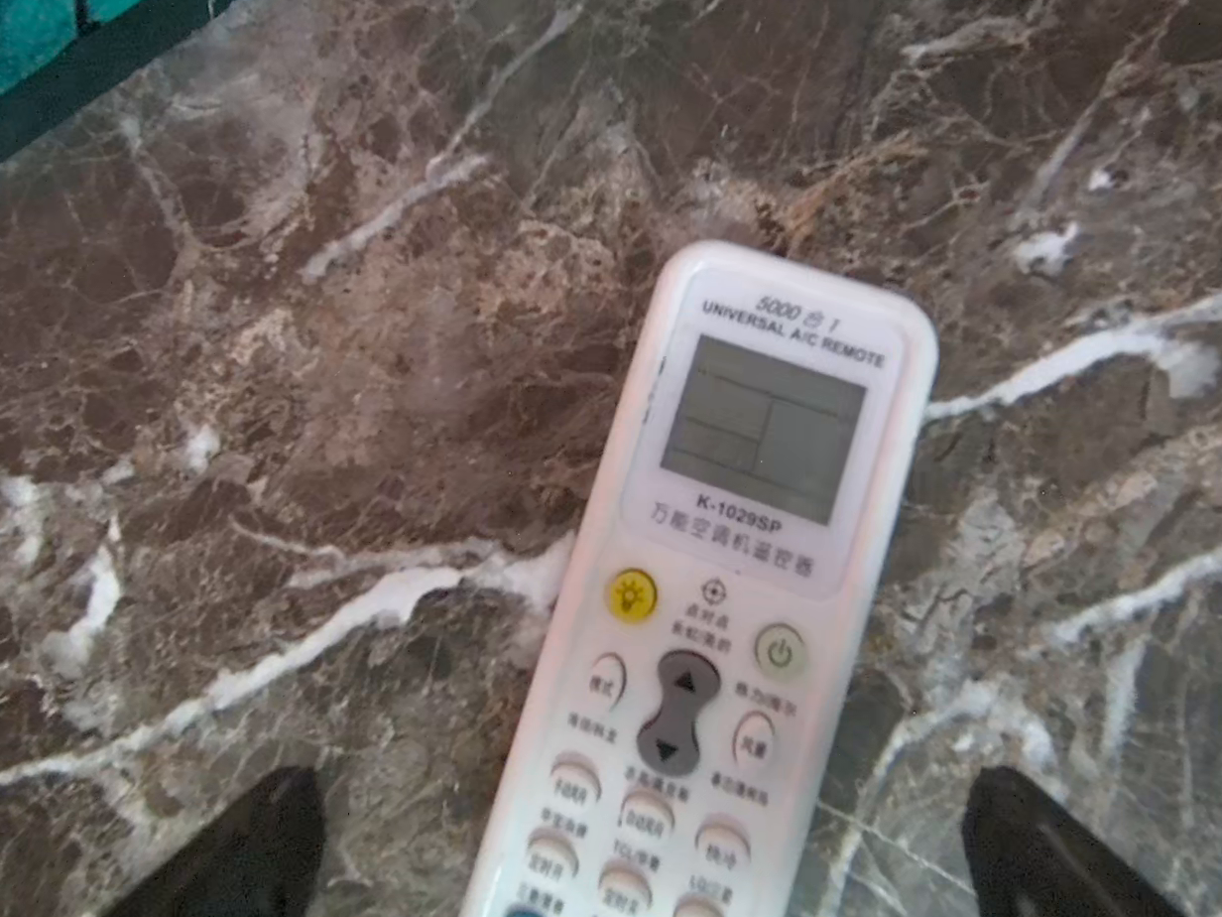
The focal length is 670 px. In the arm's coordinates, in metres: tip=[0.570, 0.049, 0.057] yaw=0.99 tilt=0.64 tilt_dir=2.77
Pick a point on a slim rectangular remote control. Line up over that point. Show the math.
Slim rectangular remote control: pixel (643, 844)
Going straight down, the gripper lands at: (643, 771)
Gap right in the image ≈ 0.000 m
Gap up in the image ≈ -0.011 m
Image right, in the arm's axes = (cos(yaw), sin(yaw)) = (cos(0.99), sin(0.99)) = (0.549, 0.836)
Image up, in the arm's axes = (-sin(yaw), cos(yaw)) = (-0.836, 0.549)
Move = gap right × image right + gap up × image up = 0.000 × (0.549, 0.836) + (-0.011) × (-0.836, 0.549) = (0.009, -0.006) m
Target = tip + move = (0.570, 0.049) + (0.009, -0.006) = (0.579, 0.043) m
Length of the move = √(0.009² + (-0.006)²) = 0.011 m
Already lined up (within 0.02 m)? 0.011 < 0.02, so yes
